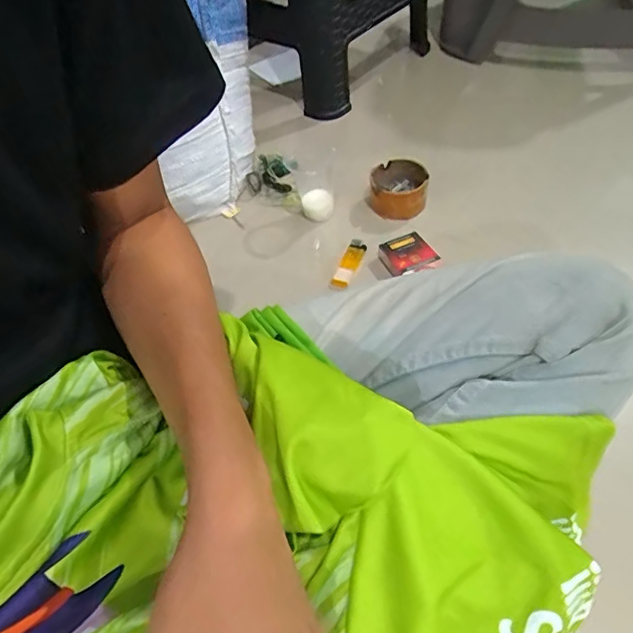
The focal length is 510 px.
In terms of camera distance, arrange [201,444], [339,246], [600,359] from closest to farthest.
[201,444] → [600,359] → [339,246]

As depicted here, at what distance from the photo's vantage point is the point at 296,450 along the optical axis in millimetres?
295

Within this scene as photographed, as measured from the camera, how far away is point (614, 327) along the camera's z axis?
0.344m

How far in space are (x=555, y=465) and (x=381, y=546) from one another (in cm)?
13.4

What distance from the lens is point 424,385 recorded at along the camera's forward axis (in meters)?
0.356

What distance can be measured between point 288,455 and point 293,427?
0.055ft

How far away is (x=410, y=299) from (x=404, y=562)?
18.2 centimetres

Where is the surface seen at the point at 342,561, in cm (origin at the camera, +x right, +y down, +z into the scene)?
(1.5, 14.8, 30.8)

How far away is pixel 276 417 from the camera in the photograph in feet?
1.005

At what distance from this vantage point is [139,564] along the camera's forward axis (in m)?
0.303

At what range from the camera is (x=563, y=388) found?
1.124 feet

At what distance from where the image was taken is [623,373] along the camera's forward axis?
1.160 feet

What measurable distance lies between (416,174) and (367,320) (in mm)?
404

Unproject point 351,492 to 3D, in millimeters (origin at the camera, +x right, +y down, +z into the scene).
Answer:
(20, 101, 292)

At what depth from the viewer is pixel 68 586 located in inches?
11.13

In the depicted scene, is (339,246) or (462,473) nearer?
(462,473)

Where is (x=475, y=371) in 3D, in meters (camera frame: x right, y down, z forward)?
(0.108, 0.037, 0.347)

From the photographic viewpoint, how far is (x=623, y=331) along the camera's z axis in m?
0.348

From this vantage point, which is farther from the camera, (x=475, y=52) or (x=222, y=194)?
(x=475, y=52)

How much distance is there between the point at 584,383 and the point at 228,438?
0.792 ft

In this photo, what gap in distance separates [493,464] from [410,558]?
0.268ft

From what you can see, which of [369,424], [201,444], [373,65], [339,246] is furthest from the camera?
[373,65]

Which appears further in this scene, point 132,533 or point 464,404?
point 464,404
